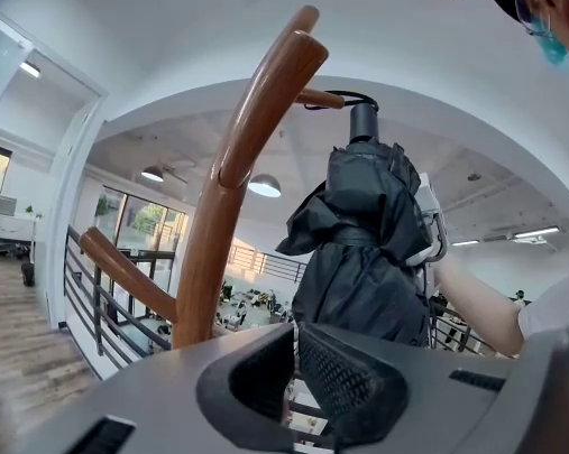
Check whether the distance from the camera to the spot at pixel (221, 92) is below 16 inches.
no

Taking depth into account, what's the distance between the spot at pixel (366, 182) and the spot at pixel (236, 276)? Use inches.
266.8 inches

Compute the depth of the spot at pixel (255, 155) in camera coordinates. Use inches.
3.8 inches

